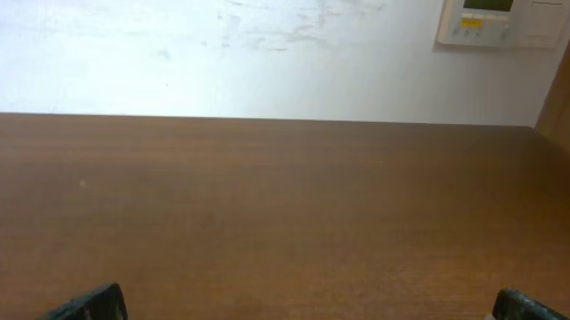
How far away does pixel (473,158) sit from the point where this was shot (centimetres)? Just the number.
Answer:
55.3
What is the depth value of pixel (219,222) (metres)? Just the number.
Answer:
0.392
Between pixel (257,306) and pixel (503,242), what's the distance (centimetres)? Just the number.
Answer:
27.0
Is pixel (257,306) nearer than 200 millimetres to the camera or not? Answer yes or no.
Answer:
No
